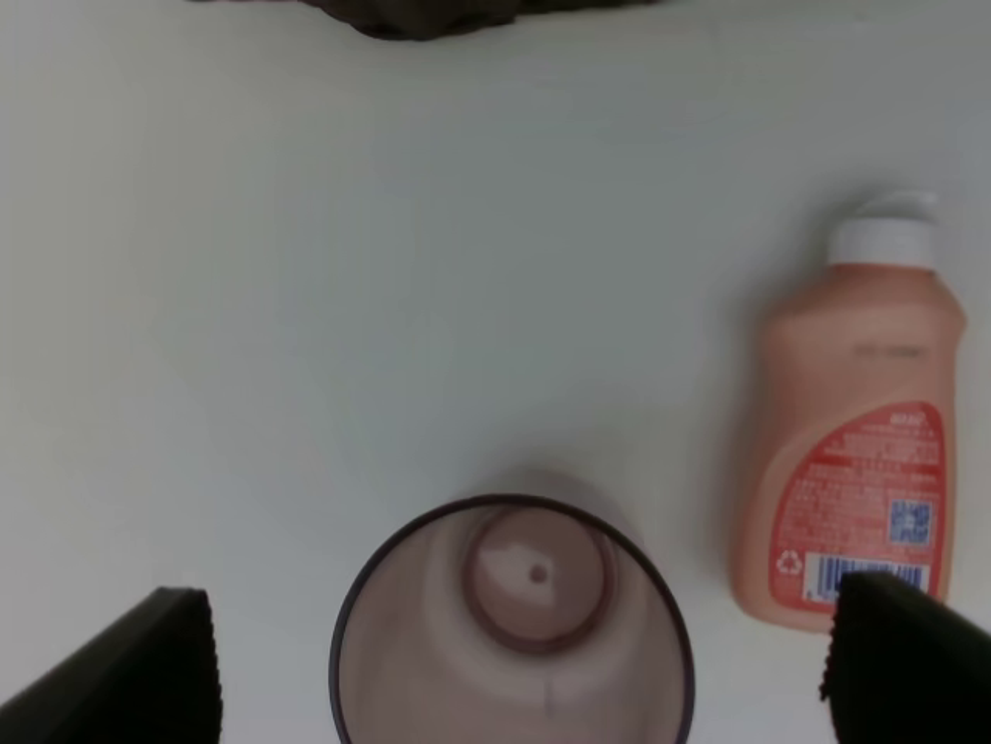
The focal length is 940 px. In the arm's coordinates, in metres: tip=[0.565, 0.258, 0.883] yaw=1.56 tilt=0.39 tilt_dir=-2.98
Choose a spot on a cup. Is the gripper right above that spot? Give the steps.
Cup: at (511, 637)
Spot straight below the gripper: (550, 467)
Offset right in the picture ≈ -0.012 m
Offset up in the picture ≈ -0.050 m
Picture right, in the arm's axes = (cos(yaw), sin(yaw)) = (cos(1.56), sin(1.56)) = (0.011, 1.000)
Picture up, in the arm's axes = (-sin(yaw), cos(yaw)) = (-1.000, 0.011)
Move = offset right × picture right + offset up × picture up = -0.012 × (0.011, 1.000) + (-0.050) × (-1.000, 0.011) = (0.050, -0.013) m
Target = tip + move = (0.565, 0.258) + (0.050, -0.013) = (0.615, 0.245) m
Length of the move = √(0.050² + (-0.013)²) = 0.052 m
Lined up (within 0.02 m)? 0.052 ≥ 0.02, so no
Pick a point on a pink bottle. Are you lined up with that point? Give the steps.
Pink bottle: at (860, 450)
Spot straight below the gripper: (550, 467)
Offset right in the picture ≈ 0.078 m
Offset up in the picture ≈ 0.008 m
Picture right, in the arm's axes = (cos(yaw), sin(yaw)) = (cos(1.56), sin(1.56)) = (0.011, 1.000)
Picture up, in the arm's axes = (-sin(yaw), cos(yaw)) = (-1.000, 0.011)
Move = offset right × picture right + offset up × picture up = 0.078 × (0.011, 1.000) + 0.008 × (-1.000, 0.011) = (-0.007, 0.078) m
Target = tip + move = (0.565, 0.258) + (-0.007, 0.078) = (0.558, 0.336) m
Length of the move = √((-0.007)² + 0.078²) = 0.078 m
Lined up (within 0.02 m)? 0.078 ≥ 0.02, so no
